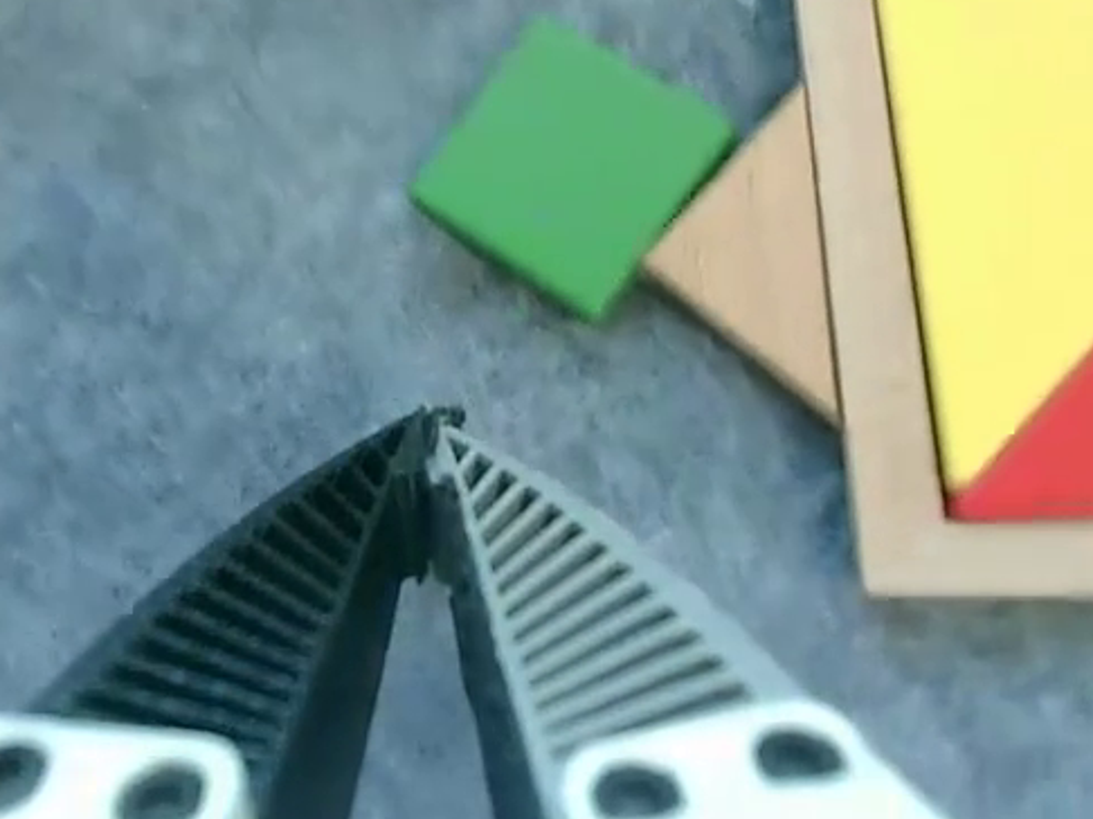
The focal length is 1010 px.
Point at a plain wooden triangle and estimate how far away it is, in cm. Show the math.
Pixel: (761, 259)
Opposite edges: (647, 274), (821, 255)
Apparent size = √((821 - 647)² + (274 - 255)²) = 175 px
Real size ≈ 2.4 cm
Depth = focal length × real size / apparent size = 1010 × 2.4 / 175 = 13.9 cm
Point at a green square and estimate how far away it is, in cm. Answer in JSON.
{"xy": [570, 160], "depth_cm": 15.2}
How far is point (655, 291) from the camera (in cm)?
15.5
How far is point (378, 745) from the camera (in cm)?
15.0
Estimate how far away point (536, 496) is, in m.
0.111
